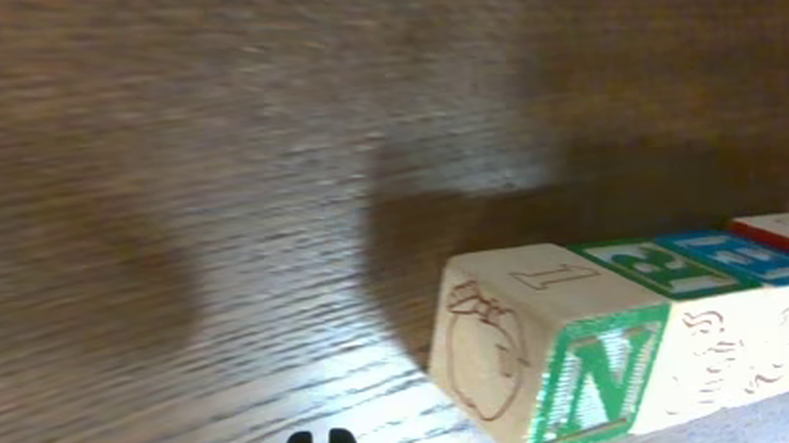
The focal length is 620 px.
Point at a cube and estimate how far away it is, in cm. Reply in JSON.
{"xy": [548, 328], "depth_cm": 10.2}
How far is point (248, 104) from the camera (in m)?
0.095
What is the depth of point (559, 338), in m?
0.101
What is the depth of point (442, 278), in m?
0.126
